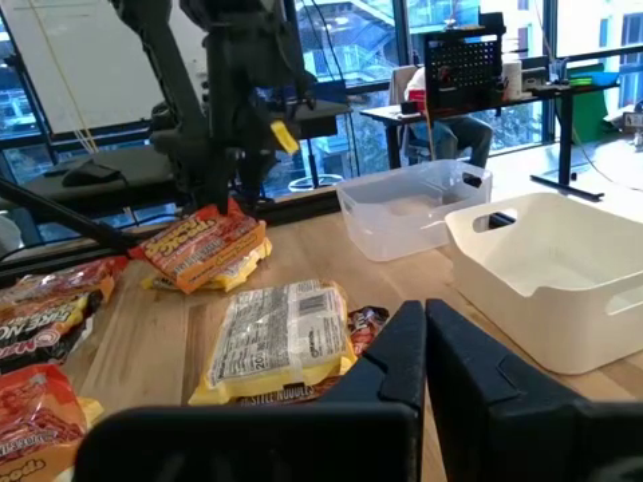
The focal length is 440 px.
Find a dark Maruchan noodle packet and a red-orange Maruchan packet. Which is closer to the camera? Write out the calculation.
Dark Maruchan noodle packet: pixel (16, 336), depth ≈ 42.7 cm
Red-orange Maruchan packet: pixel (206, 241), depth ≈ 53.1 cm
Depths: 42.7 < 53.1
Answer: dark Maruchan noodle packet
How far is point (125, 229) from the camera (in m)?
0.737
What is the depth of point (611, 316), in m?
0.312
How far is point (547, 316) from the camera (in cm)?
31.8
